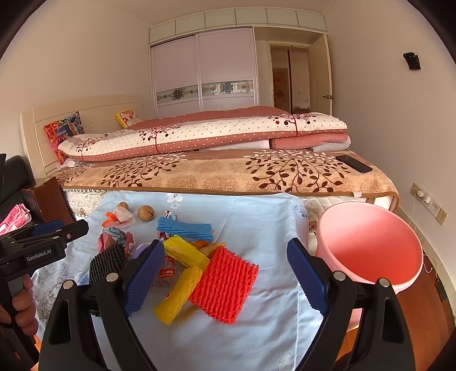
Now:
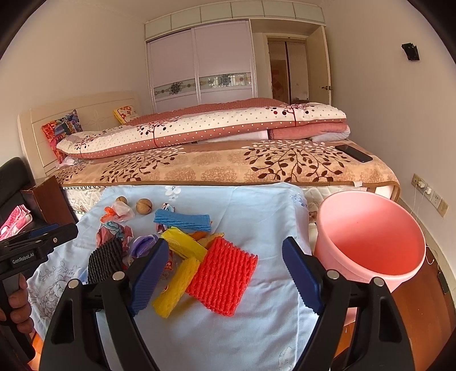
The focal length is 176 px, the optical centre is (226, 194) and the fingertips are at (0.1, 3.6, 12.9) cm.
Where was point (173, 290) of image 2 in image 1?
[176, 298]
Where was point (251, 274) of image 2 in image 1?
[252, 283]
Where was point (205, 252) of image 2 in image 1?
[207, 261]
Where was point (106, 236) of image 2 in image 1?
[108, 242]
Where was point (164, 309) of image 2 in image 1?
[167, 316]
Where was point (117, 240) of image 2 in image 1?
[119, 246]
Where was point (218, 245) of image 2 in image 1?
[221, 254]
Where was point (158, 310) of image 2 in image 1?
[161, 317]
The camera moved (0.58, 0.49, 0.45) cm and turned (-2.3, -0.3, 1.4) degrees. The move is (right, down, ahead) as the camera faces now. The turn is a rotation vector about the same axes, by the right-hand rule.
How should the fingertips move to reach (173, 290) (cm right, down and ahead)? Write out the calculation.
Same point in image 1: (176, 298)
Lens distortion: too large to triangulate
Depth by eye ≈ 15.5 cm
Right of the camera ≈ -5.4 cm
Down from the camera ≈ 9.9 cm
From the fingertips = (right, down, depth) - fingertips = (-5.4, 9.9, 15.5) - (0.1, 3.6, 12.9) = (-5.5, 6.3, 2.6) cm
Would the fingertips close on that exact spot? no
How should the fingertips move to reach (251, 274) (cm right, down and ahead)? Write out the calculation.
Same point in image 1: (252, 283)
Lens distortion: too large to triangulate
Depth by eye ≈ 19.9 cm
Right of the camera ≈ 3.1 cm
Down from the camera ≈ 9.9 cm
From the fingertips = (right, down, depth) - fingertips = (3.1, 9.9, 19.9) - (0.1, 3.6, 12.9) = (3.0, 6.3, 7.0) cm
Would the fingertips close on that exact spot? no
